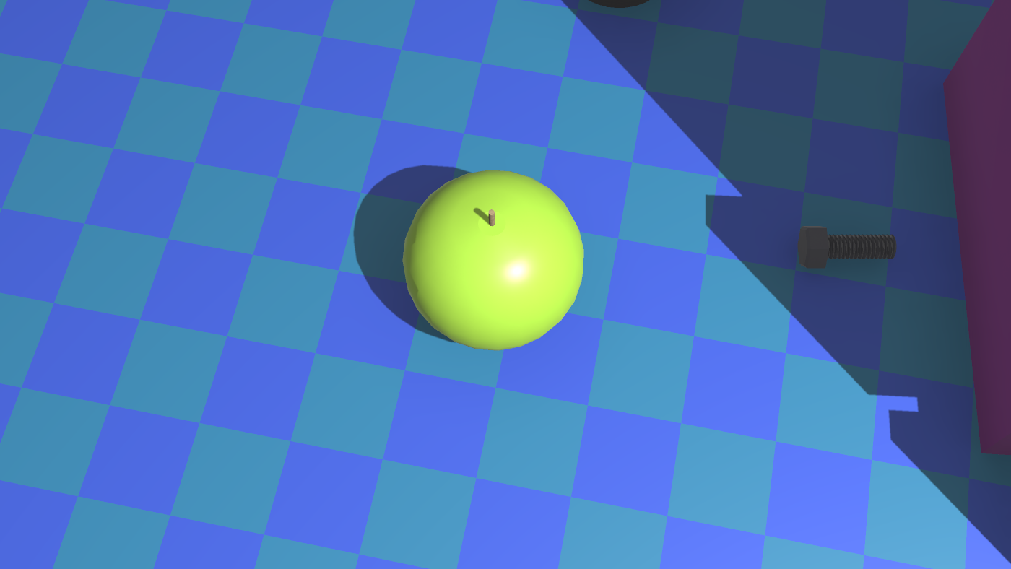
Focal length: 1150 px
the bolt near column 841, row 246 camera distance (cm): 53.3
camera depth of the spot at column 9, row 531 (cm): 49.8
range to the spot at column 982, row 429 (cm): 50.8
camera depth of the spot at column 1010, row 62 (cm): 49.8
